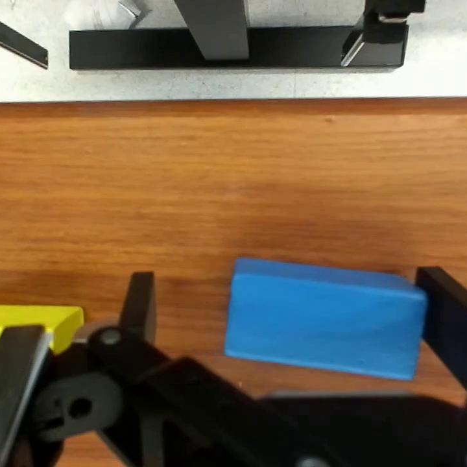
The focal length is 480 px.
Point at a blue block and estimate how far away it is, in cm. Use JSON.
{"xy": [325, 318], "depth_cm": 14.6}
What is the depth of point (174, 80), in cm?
92.7
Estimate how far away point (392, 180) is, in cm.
17.5
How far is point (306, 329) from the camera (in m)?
0.147
